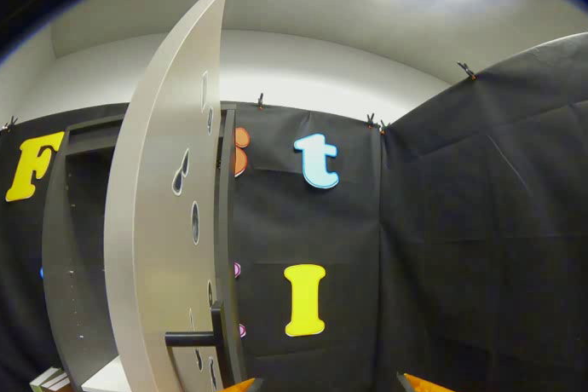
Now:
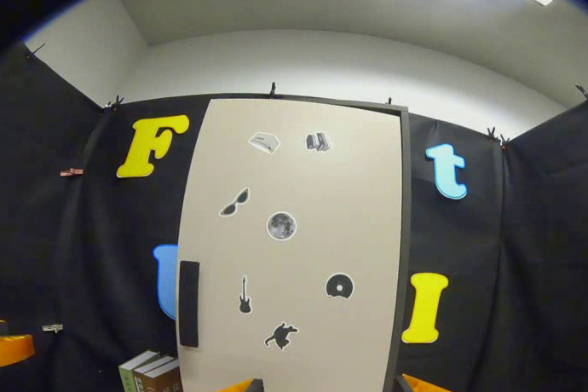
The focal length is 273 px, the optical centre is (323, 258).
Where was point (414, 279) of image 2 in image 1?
[288, 272]
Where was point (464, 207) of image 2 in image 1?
[336, 195]
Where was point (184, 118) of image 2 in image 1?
[62, 135]
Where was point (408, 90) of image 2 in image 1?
[284, 83]
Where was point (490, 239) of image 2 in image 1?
[368, 225]
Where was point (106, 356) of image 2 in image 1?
[25, 377]
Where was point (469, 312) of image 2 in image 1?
[354, 300]
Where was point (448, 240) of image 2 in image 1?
[322, 230]
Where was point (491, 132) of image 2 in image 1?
[370, 118]
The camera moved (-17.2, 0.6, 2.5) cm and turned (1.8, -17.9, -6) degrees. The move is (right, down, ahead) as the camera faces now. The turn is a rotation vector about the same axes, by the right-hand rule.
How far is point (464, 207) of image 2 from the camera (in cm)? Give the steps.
In image 1: (336, 195)
Lens distortion: too large to triangulate
Estimated depth ≈ 105.3 cm
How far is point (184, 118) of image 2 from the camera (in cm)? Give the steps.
In image 1: (62, 135)
Lens distortion: too large to triangulate
Estimated depth ≈ 73.2 cm
